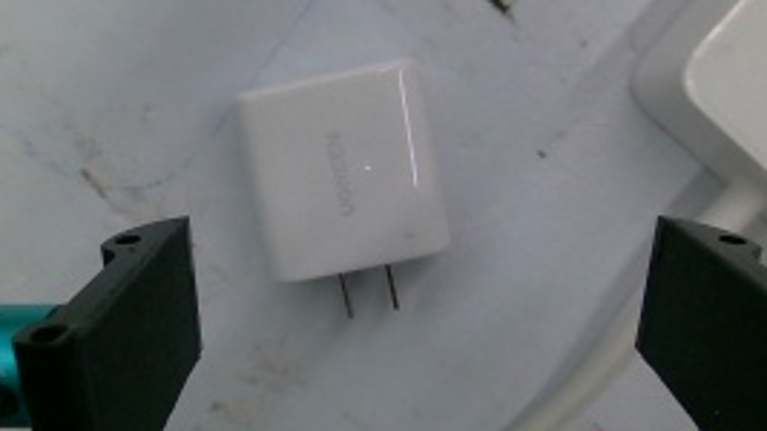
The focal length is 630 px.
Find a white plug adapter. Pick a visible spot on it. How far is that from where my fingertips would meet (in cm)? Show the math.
Where the fingertips would meet: at (418, 291), depth ≈ 11.4 cm
White plug adapter: at (337, 142), depth ≈ 15.9 cm
Ahead = object depth - fingertip depth = 15.9 - 11.4 = 4.5 cm
Right of the fingertips ≈ -1.7 cm
Down from the fingertips ≈ -3.5 cm
Total distance = √(ahead² + right² + down²) = √(4.5² + (-1.7)² + (-3.5)²) = 5.9 cm
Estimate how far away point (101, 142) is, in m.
0.178
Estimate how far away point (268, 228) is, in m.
0.163
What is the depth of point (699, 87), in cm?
14.3
